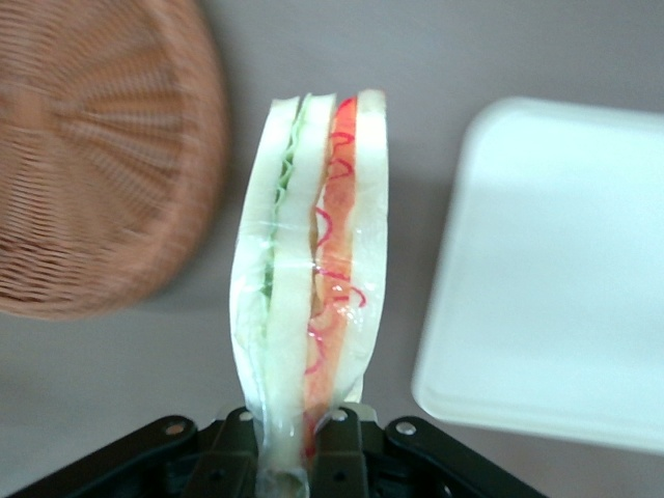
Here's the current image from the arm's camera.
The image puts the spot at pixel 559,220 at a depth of 296 millimeters.
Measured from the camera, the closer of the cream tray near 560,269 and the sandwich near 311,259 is the sandwich.
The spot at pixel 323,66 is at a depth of 273 millimeters.
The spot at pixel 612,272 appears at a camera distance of 305 millimeters.
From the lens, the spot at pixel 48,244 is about 321 millimeters away.
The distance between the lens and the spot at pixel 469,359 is 340 millimeters.
